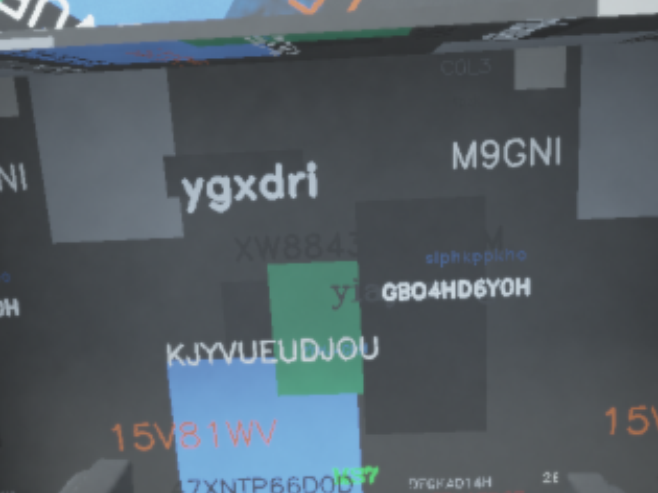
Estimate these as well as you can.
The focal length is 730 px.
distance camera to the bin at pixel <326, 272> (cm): 23.2
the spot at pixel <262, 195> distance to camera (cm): 22.9
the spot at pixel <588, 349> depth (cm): 23.2
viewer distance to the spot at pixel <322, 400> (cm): 24.0
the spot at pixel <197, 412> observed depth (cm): 24.3
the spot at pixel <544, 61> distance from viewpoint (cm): 21.7
